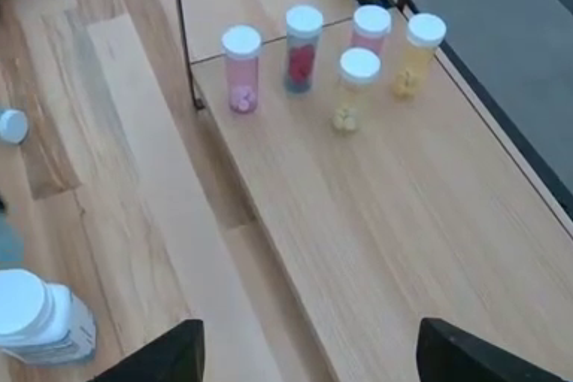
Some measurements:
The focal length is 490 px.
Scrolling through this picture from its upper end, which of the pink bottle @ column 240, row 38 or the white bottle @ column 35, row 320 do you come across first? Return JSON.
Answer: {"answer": "the pink bottle"}
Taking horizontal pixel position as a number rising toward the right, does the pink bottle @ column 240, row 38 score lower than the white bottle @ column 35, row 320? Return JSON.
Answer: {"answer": "no"}
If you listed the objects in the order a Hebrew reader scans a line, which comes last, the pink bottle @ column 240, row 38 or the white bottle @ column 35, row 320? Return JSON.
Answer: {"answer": "the white bottle"}
